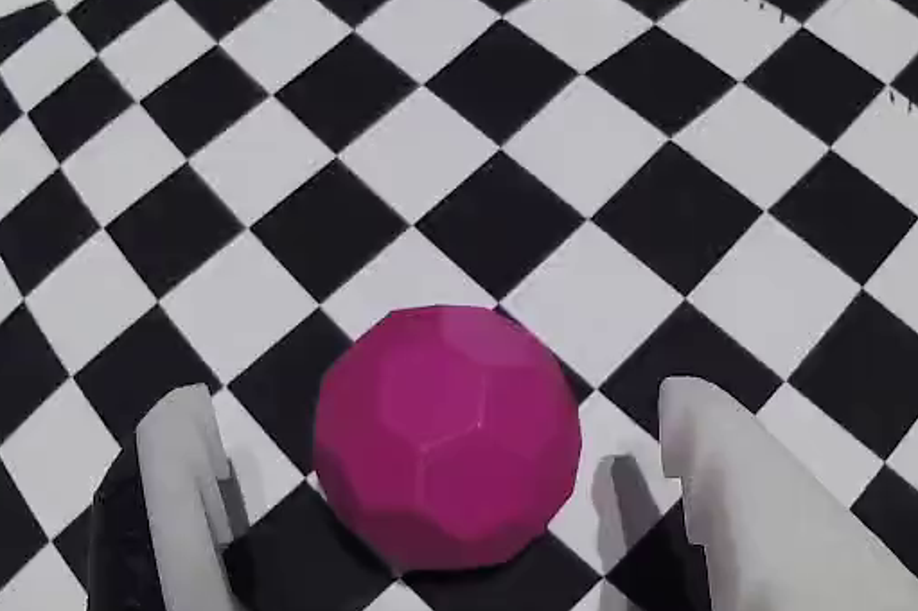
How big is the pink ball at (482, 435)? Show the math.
Real size ≈ 3.3 cm
Edge pixels: (314, 442), (580, 432)
Size in the image = √((580 - 314)² + (442 - 432)²) = 266 px
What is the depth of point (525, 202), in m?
0.16
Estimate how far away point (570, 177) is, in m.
0.16
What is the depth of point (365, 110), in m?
0.17
